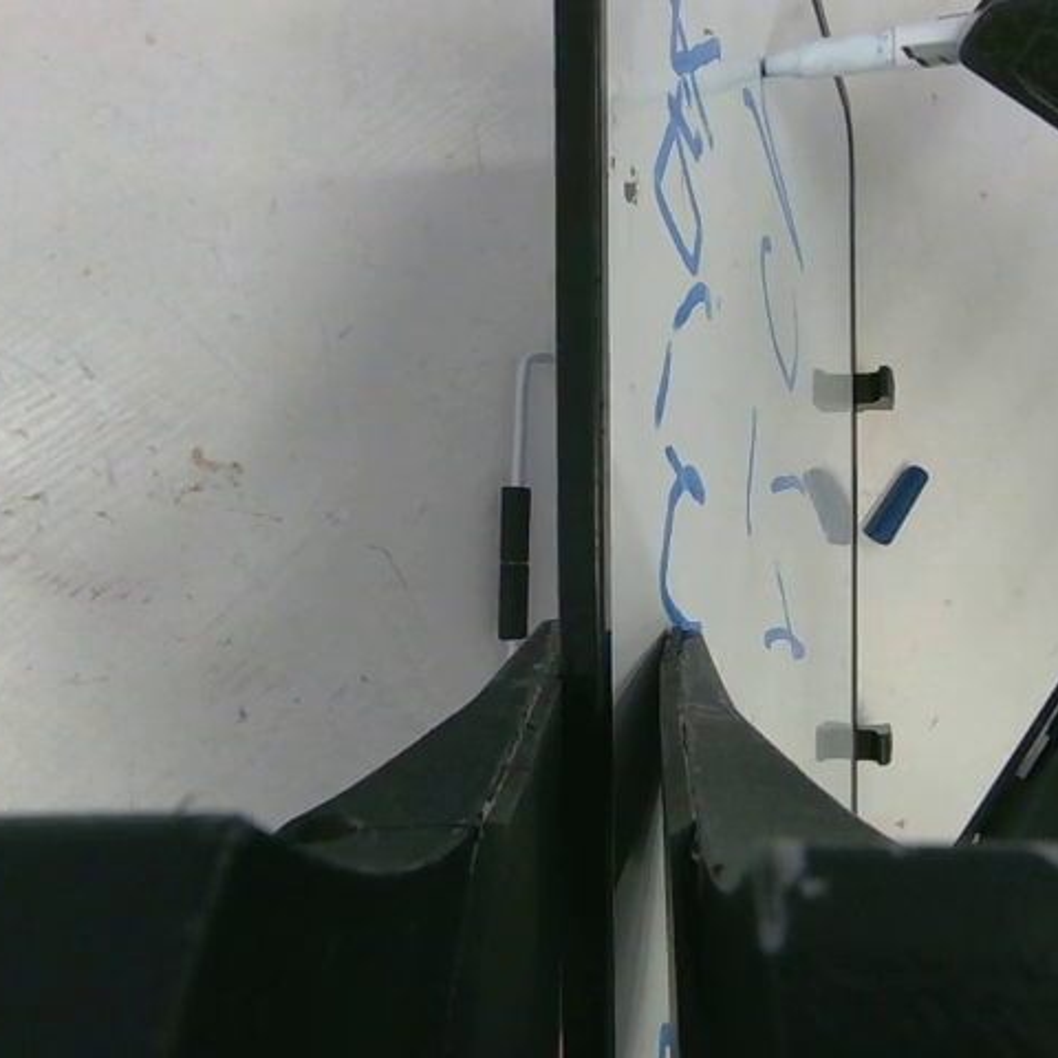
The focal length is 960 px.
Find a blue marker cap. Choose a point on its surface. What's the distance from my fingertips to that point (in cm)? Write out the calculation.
Where the fingertips would meet: pixel (618, 650), depth ≈ 14.9 cm
Blue marker cap: pixel (907, 486), depth ≈ 43.4 cm
Forward = object depth - fingertip depth = 43.4 - 14.9 = 28.5 cm
Right of the fingertips ≈ 12.1 cm
Down from the fingertips ≈ -4.2 cm
Total distance = √(forward² + right² + down²) = √(28.5² + 12.1² + (-4.2)²) = 31.2 cm
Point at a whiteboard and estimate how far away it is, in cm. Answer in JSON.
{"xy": [730, 148], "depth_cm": 18.9}
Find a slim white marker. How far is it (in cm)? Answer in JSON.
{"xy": [920, 45], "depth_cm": 20.6}
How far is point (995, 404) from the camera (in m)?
0.47
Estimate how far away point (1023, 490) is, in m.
0.48
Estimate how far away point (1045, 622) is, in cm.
49.9
